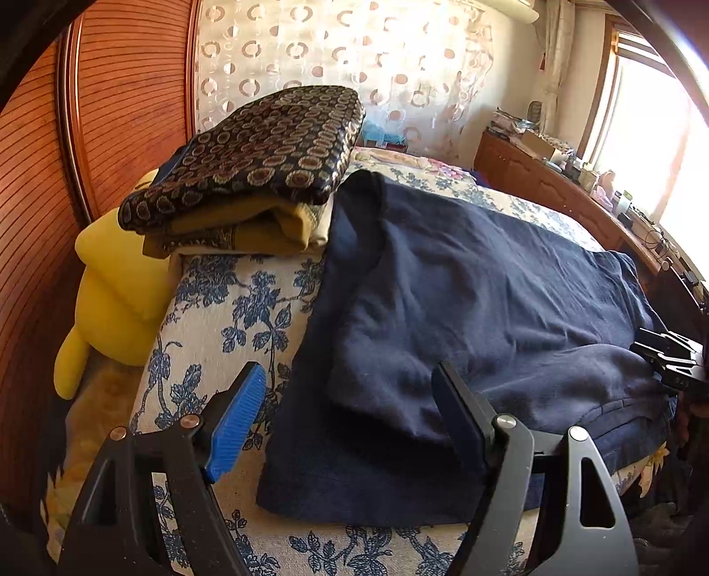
In camera coordinates, point <387, 309> has a depth of 16 cm.
The distance from the camera to point <382, 276> is 18 cm.
Point <476, 124> is at a depth of 169 cm.
